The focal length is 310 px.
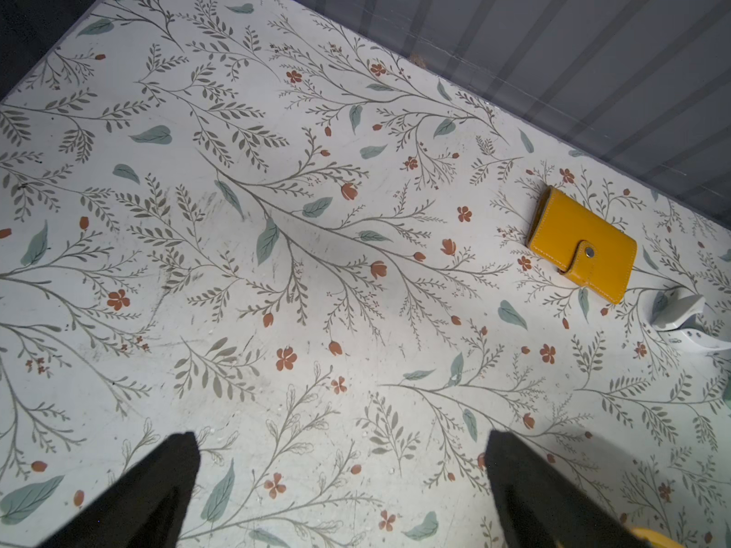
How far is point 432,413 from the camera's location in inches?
9.96

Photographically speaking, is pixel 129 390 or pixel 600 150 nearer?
pixel 129 390

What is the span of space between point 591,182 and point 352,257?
0.300m

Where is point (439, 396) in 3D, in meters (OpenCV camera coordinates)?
(0.058, 0.094, 0.258)

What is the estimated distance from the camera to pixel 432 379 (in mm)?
260

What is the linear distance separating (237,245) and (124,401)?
0.419 ft

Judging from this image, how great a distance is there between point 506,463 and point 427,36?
408 millimetres

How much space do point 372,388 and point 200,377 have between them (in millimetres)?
128

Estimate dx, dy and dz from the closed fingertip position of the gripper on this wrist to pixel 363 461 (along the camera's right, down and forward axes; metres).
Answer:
(0.007, 0.080, 0.133)

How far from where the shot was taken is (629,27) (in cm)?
30.7

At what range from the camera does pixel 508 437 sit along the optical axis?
0.092 meters

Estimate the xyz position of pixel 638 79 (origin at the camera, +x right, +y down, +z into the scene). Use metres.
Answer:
(0.276, -0.186, 0.341)

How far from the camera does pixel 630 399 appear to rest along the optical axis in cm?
30.9

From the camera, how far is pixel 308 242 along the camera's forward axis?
262 mm

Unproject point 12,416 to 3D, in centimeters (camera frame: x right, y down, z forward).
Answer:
(-22.4, 8.5, 17.3)

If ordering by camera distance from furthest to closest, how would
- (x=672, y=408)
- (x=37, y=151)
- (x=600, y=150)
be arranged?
(x=600, y=150), (x=672, y=408), (x=37, y=151)

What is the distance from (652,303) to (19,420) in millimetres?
547

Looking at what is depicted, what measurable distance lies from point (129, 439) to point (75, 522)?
0.173 meters

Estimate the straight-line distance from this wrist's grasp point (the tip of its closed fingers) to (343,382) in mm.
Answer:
147

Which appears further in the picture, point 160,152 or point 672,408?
point 672,408

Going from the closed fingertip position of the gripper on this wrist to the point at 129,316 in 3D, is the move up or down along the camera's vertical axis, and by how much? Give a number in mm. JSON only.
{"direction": "up", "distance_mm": 21}

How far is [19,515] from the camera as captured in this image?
6.43 inches

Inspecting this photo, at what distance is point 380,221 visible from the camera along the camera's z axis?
0.287 metres

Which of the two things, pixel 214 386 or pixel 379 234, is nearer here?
pixel 214 386

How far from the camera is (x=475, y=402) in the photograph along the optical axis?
26.6cm

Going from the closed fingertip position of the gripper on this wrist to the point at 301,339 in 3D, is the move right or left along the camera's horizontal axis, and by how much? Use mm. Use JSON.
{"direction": "left", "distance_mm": 42}

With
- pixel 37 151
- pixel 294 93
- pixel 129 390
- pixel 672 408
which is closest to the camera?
pixel 129 390
